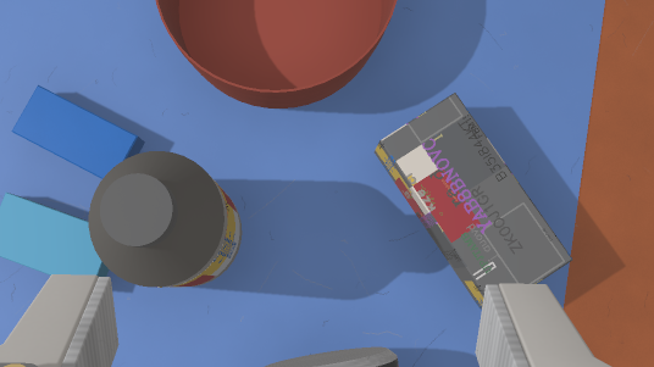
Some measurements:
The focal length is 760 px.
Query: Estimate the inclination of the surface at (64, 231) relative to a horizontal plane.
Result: 0°.
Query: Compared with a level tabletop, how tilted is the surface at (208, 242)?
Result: 55°.
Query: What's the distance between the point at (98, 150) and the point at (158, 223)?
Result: 13.9 centimeters.
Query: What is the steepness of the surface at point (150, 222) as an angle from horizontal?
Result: 0°.
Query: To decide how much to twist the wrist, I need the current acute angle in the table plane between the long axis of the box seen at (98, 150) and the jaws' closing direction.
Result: 26°.
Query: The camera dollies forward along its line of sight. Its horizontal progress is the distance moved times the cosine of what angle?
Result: 82°.
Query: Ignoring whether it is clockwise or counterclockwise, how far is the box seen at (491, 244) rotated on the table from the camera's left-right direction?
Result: 57°.
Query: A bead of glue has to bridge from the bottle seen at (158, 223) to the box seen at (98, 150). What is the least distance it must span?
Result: 1.7 centimeters.
